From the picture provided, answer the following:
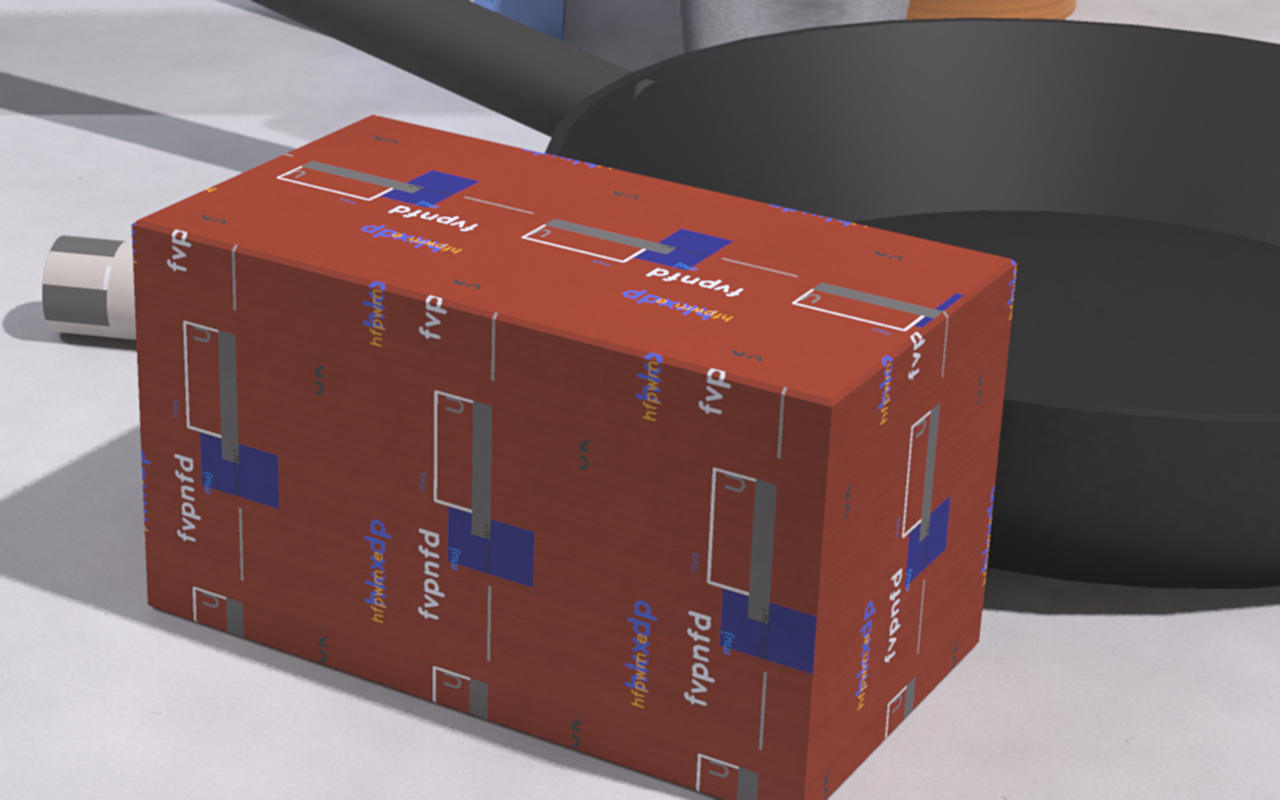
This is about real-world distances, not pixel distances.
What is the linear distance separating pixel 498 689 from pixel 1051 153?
0.28 metres

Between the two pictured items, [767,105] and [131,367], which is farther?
[767,105]

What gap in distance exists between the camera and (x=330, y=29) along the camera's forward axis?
65.7cm

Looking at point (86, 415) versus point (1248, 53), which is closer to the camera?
point (86, 415)

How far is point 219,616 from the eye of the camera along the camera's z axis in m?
0.47

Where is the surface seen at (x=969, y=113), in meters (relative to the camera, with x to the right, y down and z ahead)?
(0.081, -0.071, 0.674)

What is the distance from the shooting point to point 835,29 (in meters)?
0.67

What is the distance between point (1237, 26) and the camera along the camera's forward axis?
0.84m

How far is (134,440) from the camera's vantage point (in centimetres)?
54.4

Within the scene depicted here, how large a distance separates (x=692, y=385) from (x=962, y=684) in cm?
9.3

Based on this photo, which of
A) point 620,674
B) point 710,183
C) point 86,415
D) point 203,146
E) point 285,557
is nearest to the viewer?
point 620,674

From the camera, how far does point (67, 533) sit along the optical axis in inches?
19.95

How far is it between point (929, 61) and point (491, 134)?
12.2cm

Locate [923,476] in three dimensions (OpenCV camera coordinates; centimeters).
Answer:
(4.5, 1.2, 43.5)

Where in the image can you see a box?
(574, 448)

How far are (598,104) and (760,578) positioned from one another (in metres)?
0.22

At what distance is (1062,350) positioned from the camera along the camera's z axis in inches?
23.34

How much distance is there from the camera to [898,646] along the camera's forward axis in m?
0.44
